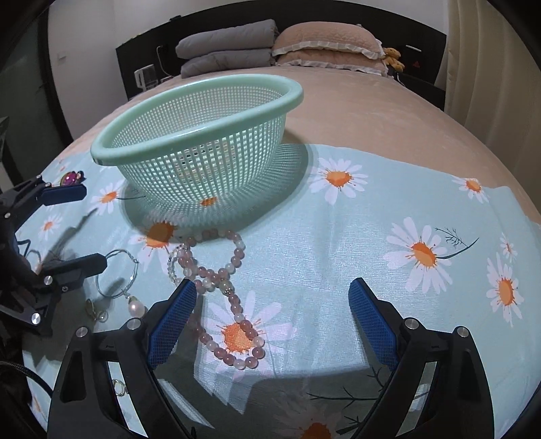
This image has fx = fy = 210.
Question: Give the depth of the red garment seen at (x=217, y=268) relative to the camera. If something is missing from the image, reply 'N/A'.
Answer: N/A

Question: The spot at pixel (x=204, y=129) is how far from the camera?
Answer: Around 9.9 centimetres

Question: I want to know how far the spot at pixel (x=353, y=138) is from the camera.
Answer: Around 22.9 centimetres

Question: Give a pixel on the daisy-print cloth, and its distance along the optical axis in centimetres. If something is missing from the image, reply 'N/A'.
Answer: (x=372, y=236), 13.1 centimetres

